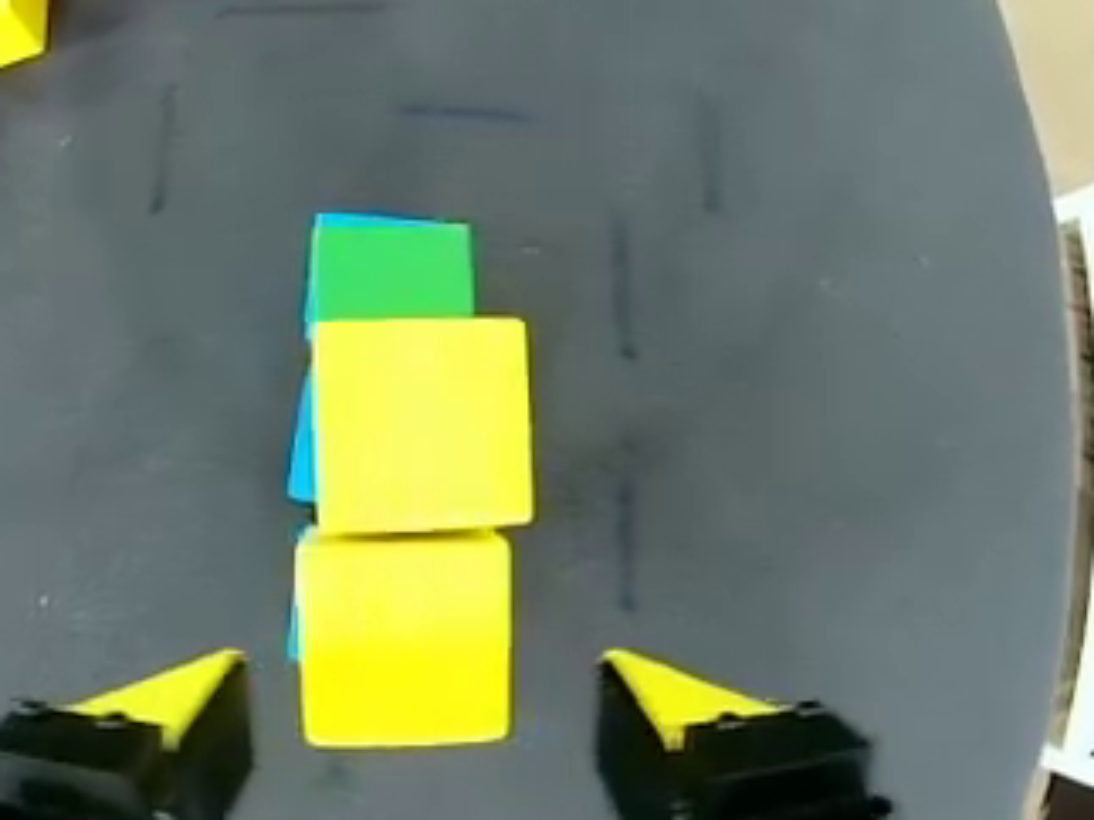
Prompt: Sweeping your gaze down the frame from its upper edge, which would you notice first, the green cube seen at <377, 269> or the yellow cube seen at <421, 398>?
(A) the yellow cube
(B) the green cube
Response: B

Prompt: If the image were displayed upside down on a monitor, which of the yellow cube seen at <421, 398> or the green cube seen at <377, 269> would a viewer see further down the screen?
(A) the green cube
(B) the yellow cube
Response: A

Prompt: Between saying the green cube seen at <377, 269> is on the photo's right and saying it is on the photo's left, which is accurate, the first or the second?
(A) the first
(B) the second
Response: B

